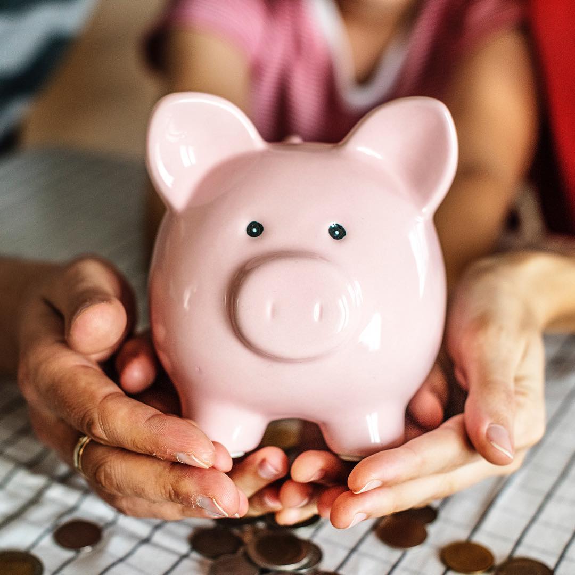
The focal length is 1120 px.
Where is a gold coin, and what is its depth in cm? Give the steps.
Pixel: (401, 531)
Opposite edges: (376, 529), (426, 534)
Apparent size = sqrt((426 - 376)^2 + (534 - 529)^2) = 50 px
Actual size ≈ 2.0 cm
Distance = focal length * actual size / apparent size = 1120 * 2.0 / 50 = 44.8 cm
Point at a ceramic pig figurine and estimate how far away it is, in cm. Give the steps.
Pixel: (300, 268)
Opposite edges: (296, 141), (331, 449)
Apparent size = sqrt((331 - 296)^2 + (449 - 141)^2) = 310 px
Actual size ≈ 11.1 cm
Distance = focal length * actual size / apparent size = 1120 * 11.1 / 310 = 40.1 cm
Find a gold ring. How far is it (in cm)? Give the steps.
Pixel: (80, 452)
Opposite edges: (76, 470), (84, 435)
Apparent size = sqrt((84 - 76)^2 + (470 - 435)^2) = 36 px
Actual size ≈ 1.4 cm
Distance = focal length * actual size / apparent size = 1120 * 1.4 / 36 = 43.6 cm
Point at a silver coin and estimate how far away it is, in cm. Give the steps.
Pixel: (278, 551)
Opposite edges: (246, 547), (307, 554)
Apparent size = sqrt((307 - 246)^2 + (554 - 547)^2) = 61 px
Actual size ≈ 2.4 cm
Distance = focal length * actual size / apparent size = 1120 * 2.4 / 61 = 44.1 cm
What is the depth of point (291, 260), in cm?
38.3
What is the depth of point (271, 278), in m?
0.382
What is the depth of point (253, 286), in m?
0.382
